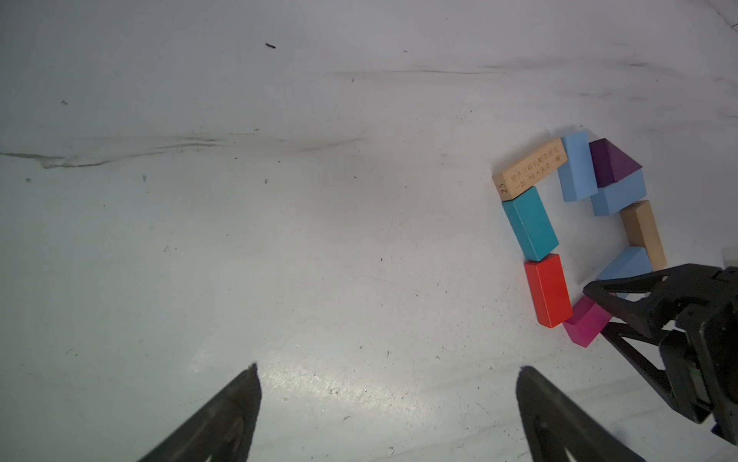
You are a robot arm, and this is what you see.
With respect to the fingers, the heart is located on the right.
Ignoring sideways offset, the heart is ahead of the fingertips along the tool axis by six inches.
